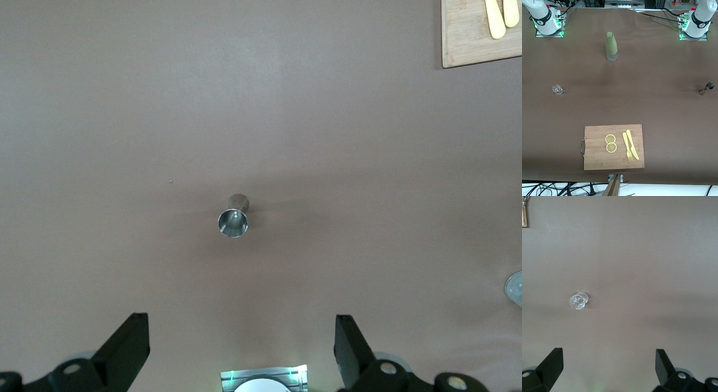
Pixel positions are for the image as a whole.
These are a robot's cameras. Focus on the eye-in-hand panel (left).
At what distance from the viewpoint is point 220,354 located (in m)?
0.705

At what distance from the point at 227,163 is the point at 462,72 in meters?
0.447

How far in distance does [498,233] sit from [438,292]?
0.169 metres

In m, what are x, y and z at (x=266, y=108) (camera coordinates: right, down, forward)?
(0.005, -0.163, 0.564)

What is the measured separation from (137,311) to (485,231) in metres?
0.741

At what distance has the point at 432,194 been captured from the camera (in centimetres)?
61.0

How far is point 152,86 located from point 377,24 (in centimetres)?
40.0

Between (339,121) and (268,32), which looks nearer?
(268,32)

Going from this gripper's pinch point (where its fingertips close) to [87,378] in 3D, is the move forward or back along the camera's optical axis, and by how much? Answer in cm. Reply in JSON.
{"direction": "back", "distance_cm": 6.6}

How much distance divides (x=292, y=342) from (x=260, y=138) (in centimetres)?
45.1

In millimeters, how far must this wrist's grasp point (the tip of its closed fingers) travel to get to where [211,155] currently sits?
454

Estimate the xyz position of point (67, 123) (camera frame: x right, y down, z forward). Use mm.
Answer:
(-354, -137, 568)

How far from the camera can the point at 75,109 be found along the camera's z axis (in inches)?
22.09

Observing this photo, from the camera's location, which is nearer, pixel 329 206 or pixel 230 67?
pixel 230 67

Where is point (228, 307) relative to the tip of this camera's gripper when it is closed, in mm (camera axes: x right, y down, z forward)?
(-64, 168, 509)

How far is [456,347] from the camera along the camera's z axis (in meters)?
0.707

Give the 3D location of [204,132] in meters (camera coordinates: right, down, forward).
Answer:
(-0.106, -0.121, 0.575)

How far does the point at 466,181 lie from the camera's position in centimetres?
60.4

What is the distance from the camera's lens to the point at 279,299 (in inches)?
26.34

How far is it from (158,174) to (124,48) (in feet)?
0.731

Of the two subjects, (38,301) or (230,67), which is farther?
(38,301)

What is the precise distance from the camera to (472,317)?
2.253ft

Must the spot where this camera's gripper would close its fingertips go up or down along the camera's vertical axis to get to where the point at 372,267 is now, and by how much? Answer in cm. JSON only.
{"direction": "down", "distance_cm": 7.8}

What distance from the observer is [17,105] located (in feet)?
1.831

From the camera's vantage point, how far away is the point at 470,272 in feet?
2.154
